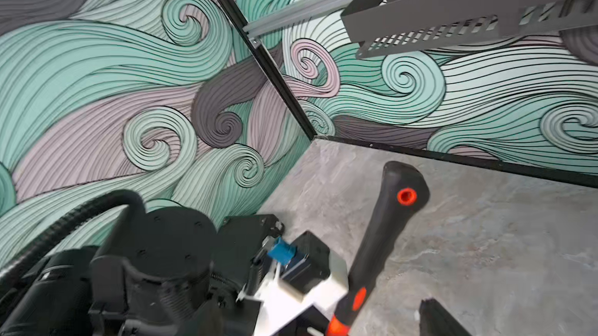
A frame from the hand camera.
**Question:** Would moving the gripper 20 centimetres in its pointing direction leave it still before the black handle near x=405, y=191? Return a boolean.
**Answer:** false

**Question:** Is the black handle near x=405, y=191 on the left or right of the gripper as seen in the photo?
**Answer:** right

